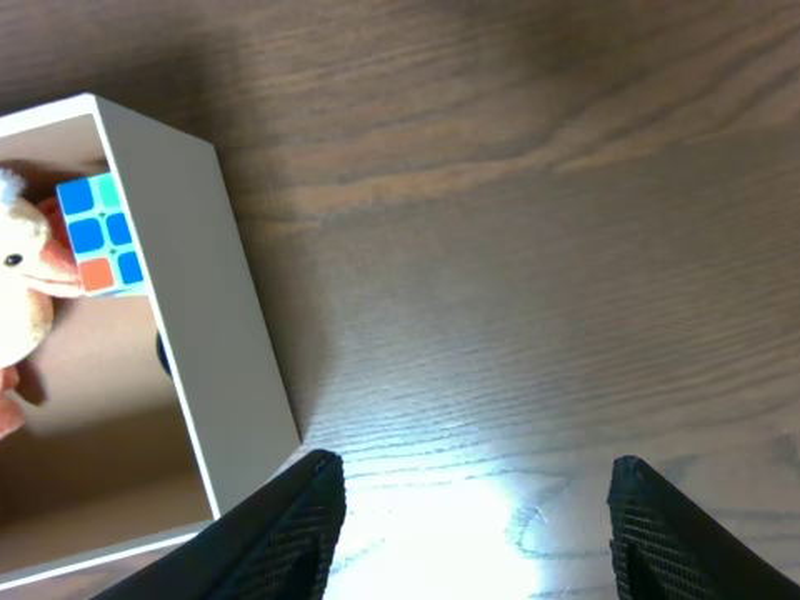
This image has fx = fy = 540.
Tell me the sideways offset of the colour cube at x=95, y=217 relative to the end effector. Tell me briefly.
About 7.2 inches to the left.
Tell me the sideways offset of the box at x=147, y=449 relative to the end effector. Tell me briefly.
About 7.7 inches to the left.
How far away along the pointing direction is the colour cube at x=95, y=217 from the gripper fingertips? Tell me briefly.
I'd say 7.0 inches.
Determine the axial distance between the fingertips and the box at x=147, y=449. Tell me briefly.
Roughly 7.1 inches.
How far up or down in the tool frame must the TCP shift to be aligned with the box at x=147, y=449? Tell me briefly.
The gripper should go 5.7 inches down.
